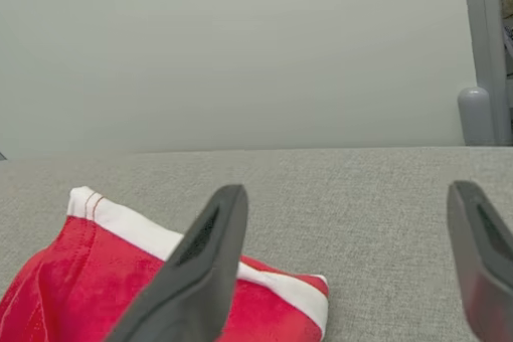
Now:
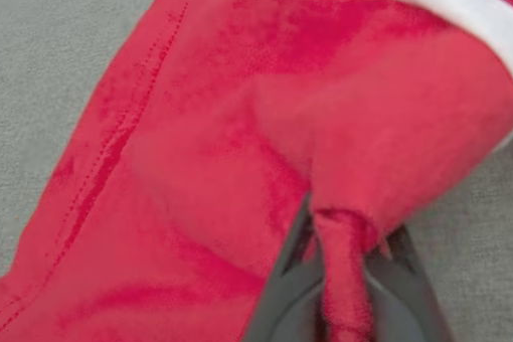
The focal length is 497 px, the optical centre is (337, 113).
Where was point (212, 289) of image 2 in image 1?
out of view
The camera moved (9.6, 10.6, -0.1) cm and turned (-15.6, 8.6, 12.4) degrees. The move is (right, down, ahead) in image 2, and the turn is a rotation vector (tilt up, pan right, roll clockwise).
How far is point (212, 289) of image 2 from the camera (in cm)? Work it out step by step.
In image 1: out of view, so can't triangulate
Depth by eye ~ 15.0 cm
